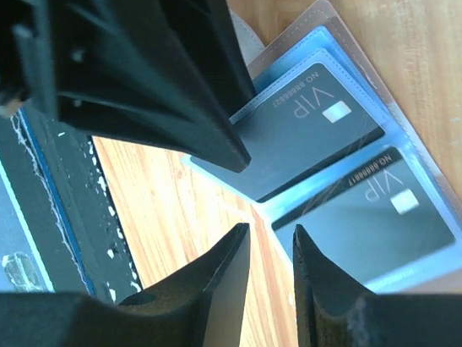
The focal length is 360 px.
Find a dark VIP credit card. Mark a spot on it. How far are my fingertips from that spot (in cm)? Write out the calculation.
Where the fingertips would meet: pixel (268, 232), depth ≈ 14.9 cm
Dark VIP credit card: pixel (374, 224), depth ≈ 18.4 cm
Forward = object depth - fingertip depth = 18.4 - 14.9 = 3.5 cm
Right of the fingertips ≈ 5.2 cm
Down from the fingertips ≈ 0.1 cm
Distance = sqrt(forward^2 + right^2 + down^2) = sqrt(3.5^2 + 5.2^2 + 0.1^2) = 6.3 cm
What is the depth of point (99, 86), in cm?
13.1
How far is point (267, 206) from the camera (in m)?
0.221
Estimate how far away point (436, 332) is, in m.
0.031
